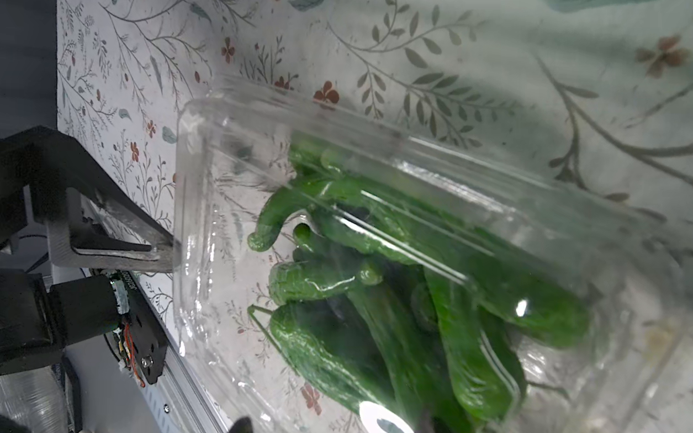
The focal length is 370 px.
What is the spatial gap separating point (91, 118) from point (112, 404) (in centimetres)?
37.3

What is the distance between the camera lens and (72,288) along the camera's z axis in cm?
38.5

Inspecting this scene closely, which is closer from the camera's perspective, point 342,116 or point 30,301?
point 342,116

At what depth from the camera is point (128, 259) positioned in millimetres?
199

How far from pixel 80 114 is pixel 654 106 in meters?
0.539

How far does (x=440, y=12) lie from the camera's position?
0.149 meters

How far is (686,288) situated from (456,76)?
100 mm

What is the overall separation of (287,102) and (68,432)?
0.769 m

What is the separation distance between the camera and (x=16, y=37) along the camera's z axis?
0.468 m

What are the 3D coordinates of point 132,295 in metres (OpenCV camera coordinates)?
(-0.232, 0.080, 0.397)

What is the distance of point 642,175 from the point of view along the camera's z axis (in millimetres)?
115

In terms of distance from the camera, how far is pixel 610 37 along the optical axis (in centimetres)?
11.6

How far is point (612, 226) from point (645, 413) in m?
0.059

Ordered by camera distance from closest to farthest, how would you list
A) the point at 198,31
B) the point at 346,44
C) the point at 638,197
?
the point at 638,197 < the point at 346,44 < the point at 198,31

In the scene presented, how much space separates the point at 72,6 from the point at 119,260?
37.7cm

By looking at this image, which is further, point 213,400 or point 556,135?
point 213,400

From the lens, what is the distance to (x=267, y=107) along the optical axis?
0.223 metres

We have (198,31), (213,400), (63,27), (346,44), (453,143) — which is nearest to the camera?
(453,143)

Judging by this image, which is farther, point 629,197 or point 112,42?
point 112,42

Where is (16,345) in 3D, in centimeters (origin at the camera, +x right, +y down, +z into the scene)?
(-29.6, 10.8, 32.6)

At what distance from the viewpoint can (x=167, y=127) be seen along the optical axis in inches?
12.20

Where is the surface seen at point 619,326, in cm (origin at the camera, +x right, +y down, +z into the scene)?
(8.9, 3.3, 12.1)

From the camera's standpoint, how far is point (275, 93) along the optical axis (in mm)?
218
